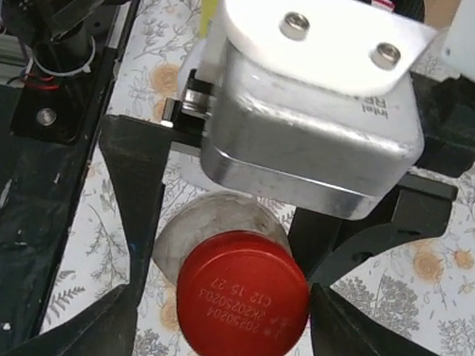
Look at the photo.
how much left or right till im lined up with the red cap at (244, 295)

Close to 0.6 centimeters right.

